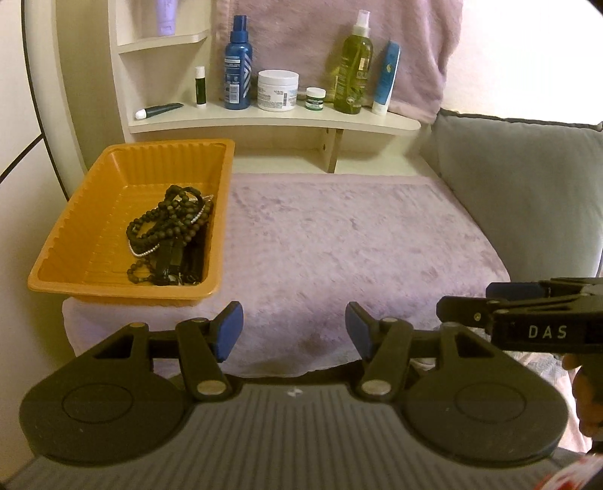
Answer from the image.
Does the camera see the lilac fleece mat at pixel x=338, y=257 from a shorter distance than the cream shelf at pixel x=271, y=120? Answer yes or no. yes
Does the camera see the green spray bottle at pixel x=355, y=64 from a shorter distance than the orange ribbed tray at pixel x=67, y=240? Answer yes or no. no
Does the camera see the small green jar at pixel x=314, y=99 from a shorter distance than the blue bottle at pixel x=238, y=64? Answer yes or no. no
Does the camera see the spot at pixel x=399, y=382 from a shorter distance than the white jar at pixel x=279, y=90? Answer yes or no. yes
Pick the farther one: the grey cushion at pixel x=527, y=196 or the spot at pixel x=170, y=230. The grey cushion at pixel x=527, y=196 is farther.
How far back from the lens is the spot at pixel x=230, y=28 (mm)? Roughly 322 millimetres.
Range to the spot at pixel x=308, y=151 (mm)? 514 millimetres or so.
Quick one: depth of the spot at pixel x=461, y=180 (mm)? I'd estimate 444 millimetres.
